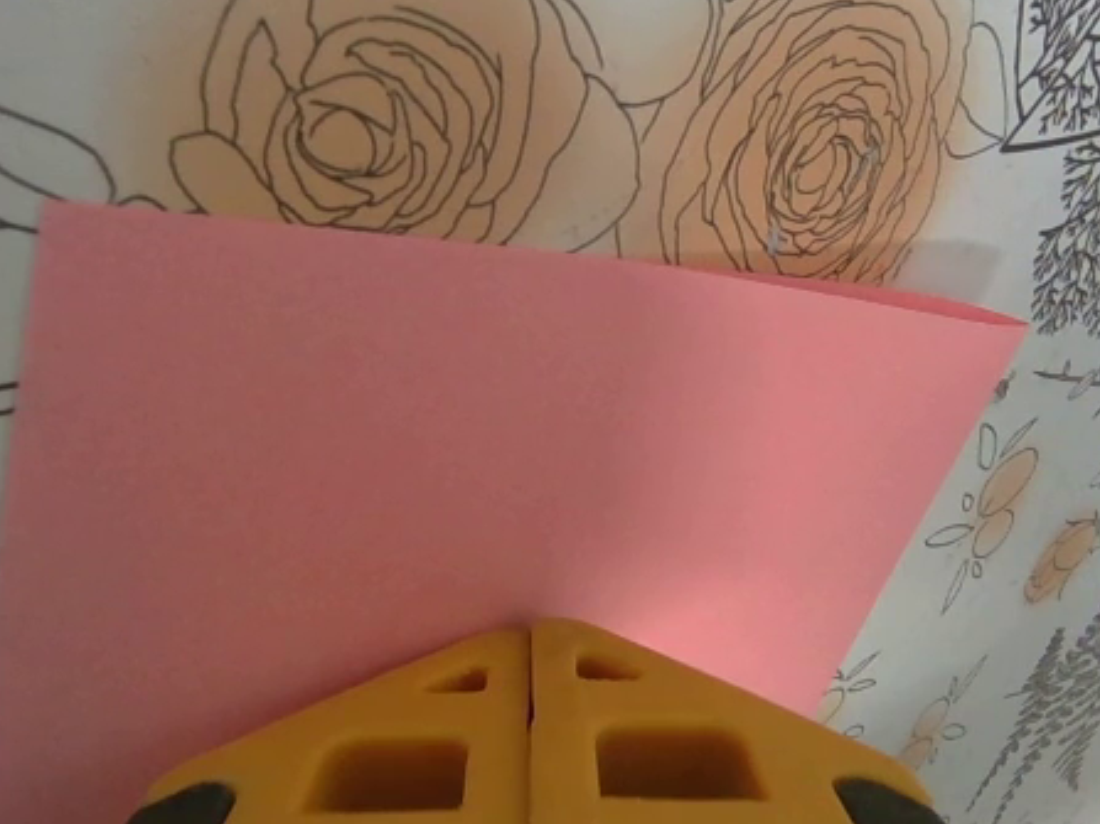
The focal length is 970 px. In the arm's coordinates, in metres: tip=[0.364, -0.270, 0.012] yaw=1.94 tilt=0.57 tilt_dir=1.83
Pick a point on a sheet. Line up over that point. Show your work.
Sheet: pixel (476, 436)
Where the gripper would land: (521, 662)
Offset right in the picture ≈ -0.005 m
Offset up in the picture ≈ 0.031 m
Picture right, in the arm's axes = (cos(yaw), sin(yaw)) = (cos(1.94), sin(1.94)) = (-0.361, 0.933)
Picture up, in the arm's axes = (-sin(yaw), cos(yaw)) = (-0.933, -0.361)
Move = offset right × picture right + offset up × picture up = -0.005 × (-0.361, 0.933) + 0.031 × (-0.933, -0.361) = (-0.027, -0.016) m
Target = tip + move = (0.364, -0.270) + (-0.027, -0.016) = (0.337, -0.286) m
Distance to move = √((-0.027)² + (-0.016)²) = 0.031 m
Lined up to begin with (within 0.02 m)? 0.031 ≥ 0.02, so no
